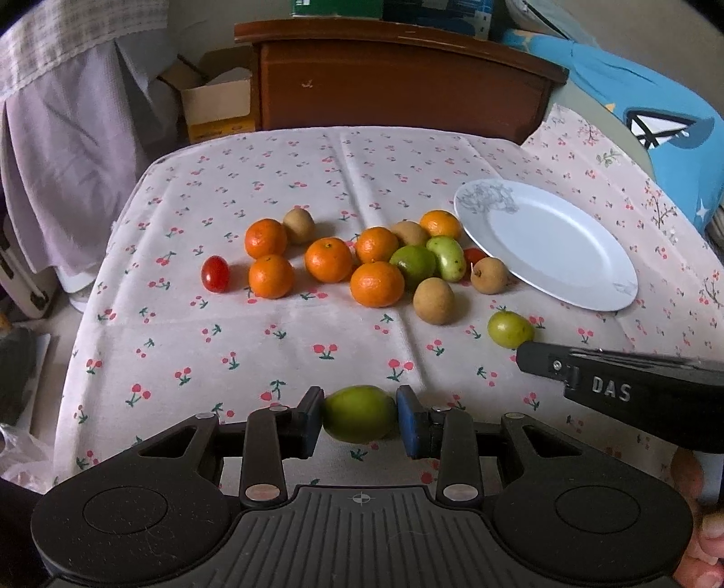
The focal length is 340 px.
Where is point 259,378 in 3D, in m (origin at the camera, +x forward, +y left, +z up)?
(0.181, 0.058, -0.037)

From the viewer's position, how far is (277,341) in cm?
19.9

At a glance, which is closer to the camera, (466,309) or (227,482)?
(227,482)

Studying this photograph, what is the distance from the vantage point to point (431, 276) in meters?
0.232

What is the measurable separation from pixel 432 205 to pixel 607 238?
8.24 inches

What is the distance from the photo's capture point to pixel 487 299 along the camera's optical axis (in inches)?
9.26

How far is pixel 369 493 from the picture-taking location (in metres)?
0.061

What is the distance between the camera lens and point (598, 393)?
0.098 meters

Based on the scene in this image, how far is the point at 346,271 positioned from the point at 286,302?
0.046 metres

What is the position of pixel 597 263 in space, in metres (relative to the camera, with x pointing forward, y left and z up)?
(0.279, -0.238, 0.050)

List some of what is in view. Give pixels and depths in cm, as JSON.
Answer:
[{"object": "tabletop", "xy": [253, 344], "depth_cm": 19.6}, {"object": "white round china plate", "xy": [561, 267], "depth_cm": 26.7}]

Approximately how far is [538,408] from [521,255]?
145 mm

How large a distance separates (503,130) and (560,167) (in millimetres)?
115

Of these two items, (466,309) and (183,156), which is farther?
(183,156)

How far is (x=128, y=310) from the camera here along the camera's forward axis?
0.654 feet

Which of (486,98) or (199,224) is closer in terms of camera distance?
(199,224)

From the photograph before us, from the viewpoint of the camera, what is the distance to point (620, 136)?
1.013ft

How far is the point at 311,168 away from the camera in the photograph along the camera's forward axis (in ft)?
1.150
